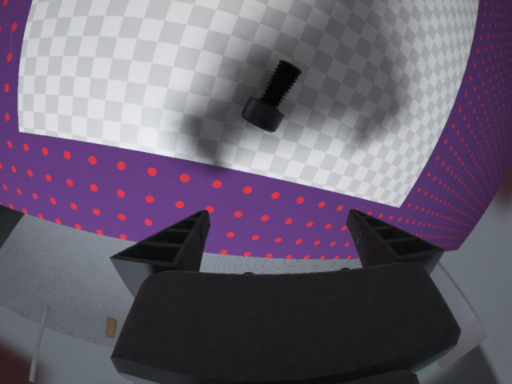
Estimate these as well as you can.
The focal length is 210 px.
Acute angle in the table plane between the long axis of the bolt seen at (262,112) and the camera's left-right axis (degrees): 61
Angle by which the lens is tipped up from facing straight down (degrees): 36
